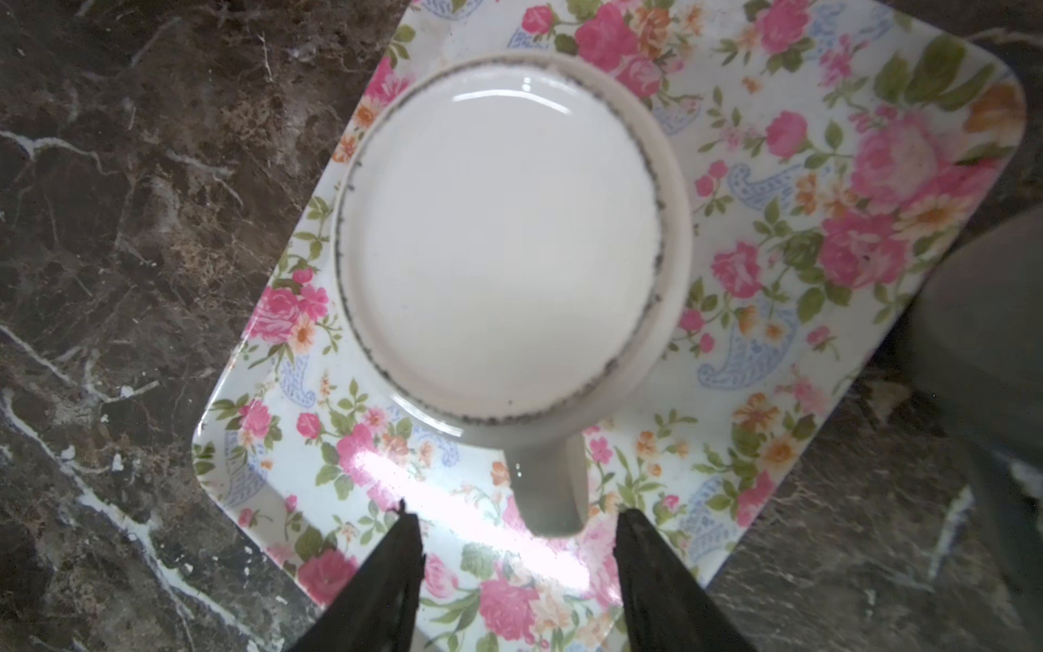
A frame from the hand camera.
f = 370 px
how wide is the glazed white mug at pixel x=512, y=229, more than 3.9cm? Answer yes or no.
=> yes
